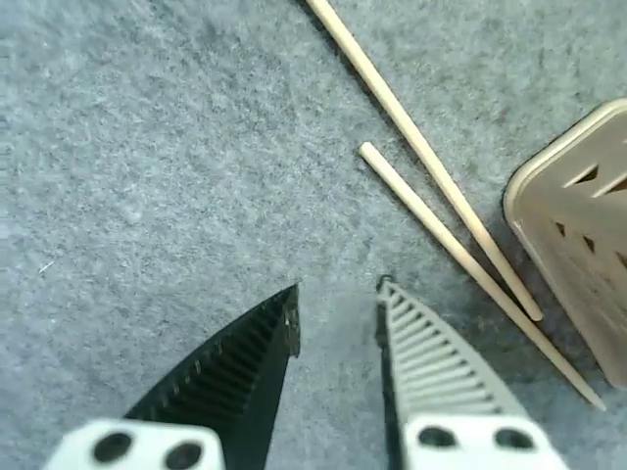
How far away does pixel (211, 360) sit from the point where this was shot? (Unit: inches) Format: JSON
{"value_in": 3.9}

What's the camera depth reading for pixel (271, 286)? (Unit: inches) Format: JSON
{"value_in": 7.5}

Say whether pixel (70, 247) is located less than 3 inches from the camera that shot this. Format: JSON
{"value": false}

